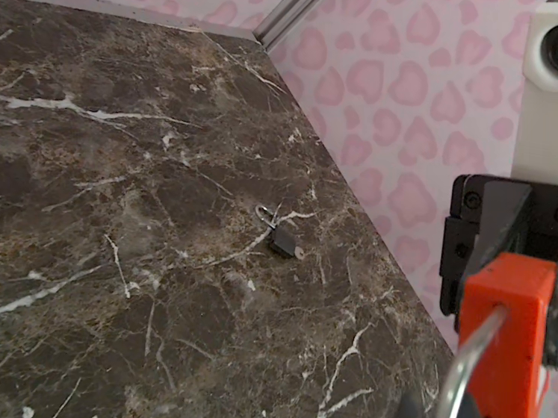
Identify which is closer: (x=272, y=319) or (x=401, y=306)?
(x=272, y=319)

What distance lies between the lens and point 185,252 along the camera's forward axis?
0.53m

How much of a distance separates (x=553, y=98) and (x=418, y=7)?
2.143 ft

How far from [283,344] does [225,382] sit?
81 millimetres

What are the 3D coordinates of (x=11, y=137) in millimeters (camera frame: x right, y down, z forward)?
(-204, -59, 486)

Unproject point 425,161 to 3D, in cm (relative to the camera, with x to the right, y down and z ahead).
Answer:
(24.3, -7.2, 81.4)

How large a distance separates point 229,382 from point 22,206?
8.26 inches

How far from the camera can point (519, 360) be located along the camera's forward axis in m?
0.12

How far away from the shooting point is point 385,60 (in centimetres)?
82.2

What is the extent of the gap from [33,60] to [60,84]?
0.03 meters

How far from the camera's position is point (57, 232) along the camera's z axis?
18.37 inches

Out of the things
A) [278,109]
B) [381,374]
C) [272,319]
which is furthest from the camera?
[278,109]

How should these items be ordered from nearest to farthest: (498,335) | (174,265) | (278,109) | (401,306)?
(498,335) < (174,265) < (401,306) < (278,109)

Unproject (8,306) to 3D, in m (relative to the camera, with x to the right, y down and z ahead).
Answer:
(-0.168, 0.056, 0.417)

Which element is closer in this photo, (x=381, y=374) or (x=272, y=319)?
(x=272, y=319)

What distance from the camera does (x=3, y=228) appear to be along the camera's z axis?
0.44m

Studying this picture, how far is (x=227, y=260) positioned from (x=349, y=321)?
0.17 m

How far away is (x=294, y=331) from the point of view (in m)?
0.57

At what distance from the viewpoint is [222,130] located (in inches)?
26.35

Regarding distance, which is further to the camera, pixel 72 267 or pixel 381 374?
pixel 381 374

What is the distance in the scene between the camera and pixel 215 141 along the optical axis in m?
0.65

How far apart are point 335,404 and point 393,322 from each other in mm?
174

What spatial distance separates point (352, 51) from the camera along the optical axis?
85.2 centimetres
